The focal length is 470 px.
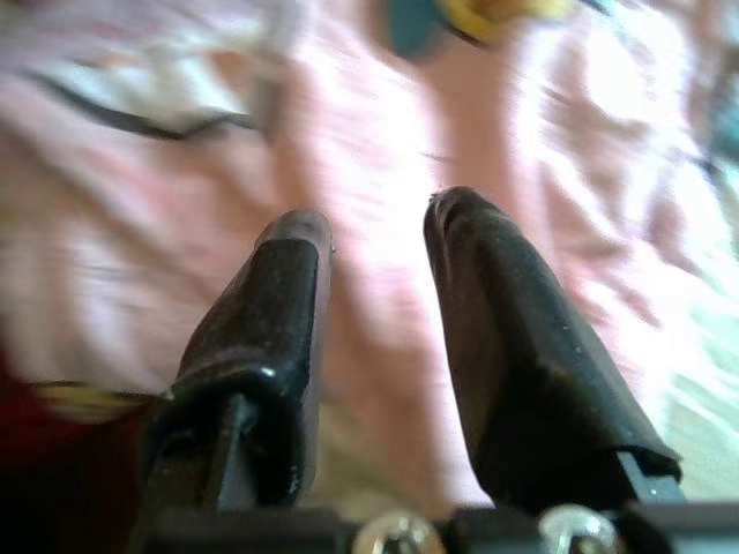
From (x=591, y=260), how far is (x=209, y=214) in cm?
18.7

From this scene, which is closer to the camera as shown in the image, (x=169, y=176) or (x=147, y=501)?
(x=147, y=501)

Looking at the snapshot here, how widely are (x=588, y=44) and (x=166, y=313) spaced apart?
0.252 metres

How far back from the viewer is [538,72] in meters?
0.224

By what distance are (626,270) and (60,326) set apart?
0.936ft

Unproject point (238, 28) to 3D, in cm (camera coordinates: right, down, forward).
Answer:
(-7.3, -14.0, 26.1)

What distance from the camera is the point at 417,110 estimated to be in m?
0.233

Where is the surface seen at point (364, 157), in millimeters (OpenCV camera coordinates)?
(-1, -54, 213)

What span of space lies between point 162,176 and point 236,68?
0.069 m

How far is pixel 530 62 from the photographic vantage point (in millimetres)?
225

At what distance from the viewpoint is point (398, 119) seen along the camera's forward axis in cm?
22.8

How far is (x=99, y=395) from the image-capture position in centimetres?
24.7

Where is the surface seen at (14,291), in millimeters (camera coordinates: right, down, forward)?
(-186, 9, 244)

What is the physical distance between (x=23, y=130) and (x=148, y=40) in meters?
0.080

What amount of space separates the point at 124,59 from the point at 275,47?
8.1 centimetres

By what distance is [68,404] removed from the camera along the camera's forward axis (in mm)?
256

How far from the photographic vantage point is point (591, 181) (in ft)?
0.725

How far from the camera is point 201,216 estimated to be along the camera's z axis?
0.228 meters

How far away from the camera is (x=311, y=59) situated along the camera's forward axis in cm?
23.6

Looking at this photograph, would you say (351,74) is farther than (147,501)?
Yes
